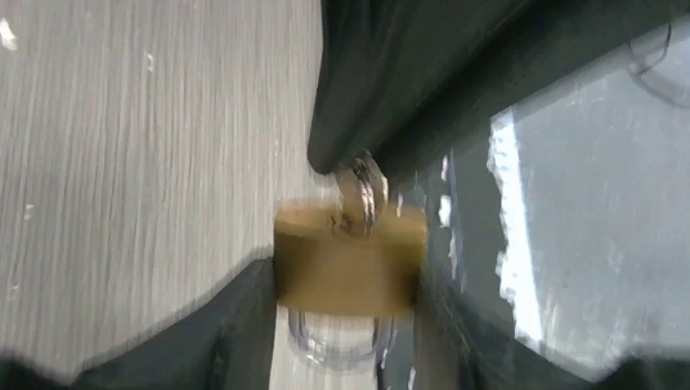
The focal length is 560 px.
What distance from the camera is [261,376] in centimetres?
11.8

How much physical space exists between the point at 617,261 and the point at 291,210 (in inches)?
14.62

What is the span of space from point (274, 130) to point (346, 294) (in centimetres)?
18.8

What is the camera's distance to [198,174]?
0.925 feet

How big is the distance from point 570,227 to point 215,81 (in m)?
0.276

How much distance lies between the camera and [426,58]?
8.4cm

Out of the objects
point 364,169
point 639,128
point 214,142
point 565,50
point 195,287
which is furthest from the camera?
point 639,128

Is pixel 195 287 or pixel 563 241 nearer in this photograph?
pixel 195 287

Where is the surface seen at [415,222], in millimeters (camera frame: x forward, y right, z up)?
(133, 17, -6)

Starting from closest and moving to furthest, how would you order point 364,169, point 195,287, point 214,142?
1. point 364,169
2. point 195,287
3. point 214,142

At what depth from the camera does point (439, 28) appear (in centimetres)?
7.9

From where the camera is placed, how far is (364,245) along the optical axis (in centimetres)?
13.2

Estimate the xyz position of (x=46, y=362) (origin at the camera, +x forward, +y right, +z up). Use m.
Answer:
(0.225, -0.121, -0.068)

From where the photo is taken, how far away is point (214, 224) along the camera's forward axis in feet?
0.912

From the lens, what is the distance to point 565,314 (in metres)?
0.382

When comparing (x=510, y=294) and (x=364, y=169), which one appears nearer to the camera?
(x=364, y=169)

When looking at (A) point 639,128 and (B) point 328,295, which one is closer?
(B) point 328,295

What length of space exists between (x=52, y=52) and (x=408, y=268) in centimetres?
21.7

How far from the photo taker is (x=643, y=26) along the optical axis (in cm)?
7.1

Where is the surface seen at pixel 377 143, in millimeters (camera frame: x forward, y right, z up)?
(106, 6, 10)

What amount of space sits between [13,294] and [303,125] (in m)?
0.168

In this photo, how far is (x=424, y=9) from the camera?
0.253 feet

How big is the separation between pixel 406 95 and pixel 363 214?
0.043 meters
